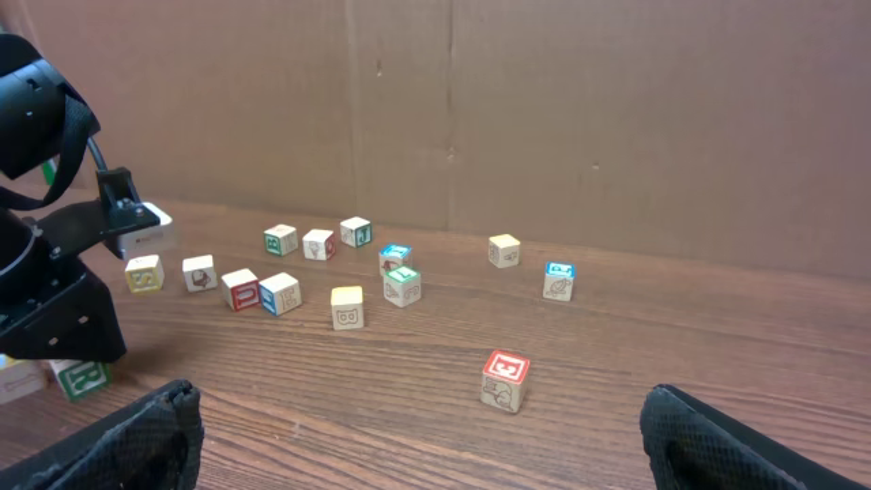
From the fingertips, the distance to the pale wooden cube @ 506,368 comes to 10.0 inches.
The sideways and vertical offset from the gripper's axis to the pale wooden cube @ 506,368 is 2.2 inches right and 6.1 inches down.
